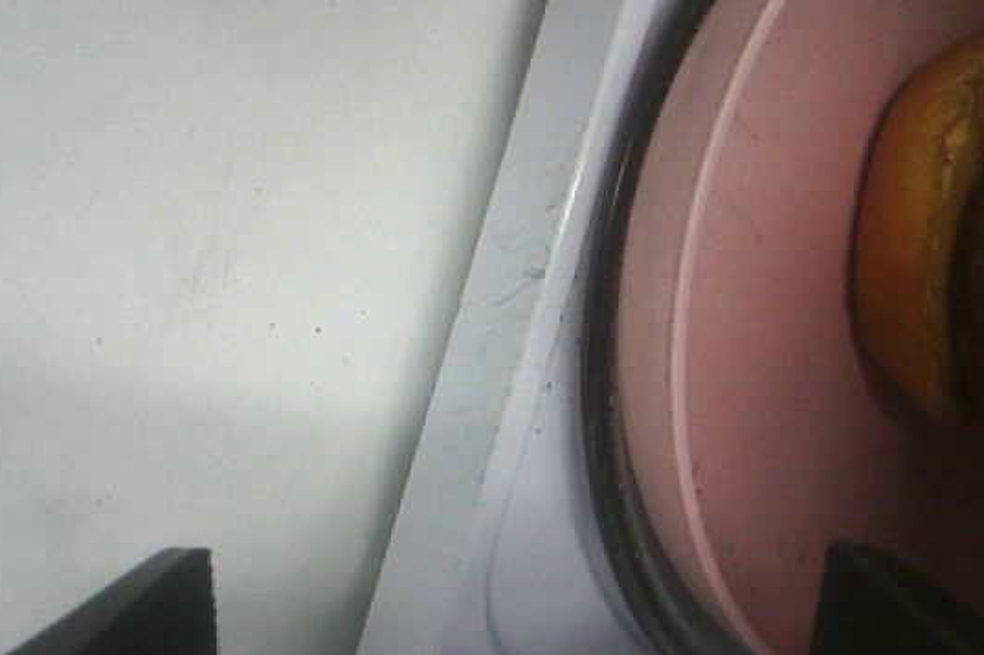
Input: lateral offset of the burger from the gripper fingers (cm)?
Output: 10.9 centimeters to the right
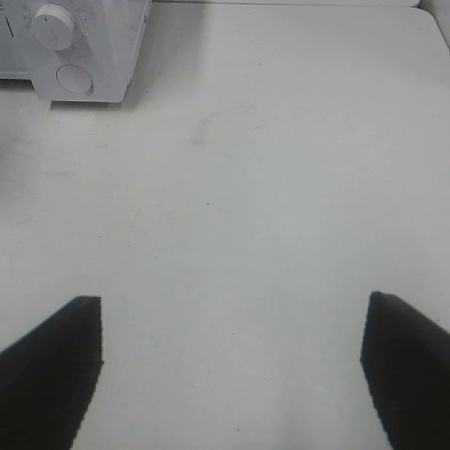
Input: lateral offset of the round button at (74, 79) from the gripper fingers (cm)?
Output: 15.6 centimeters to the left
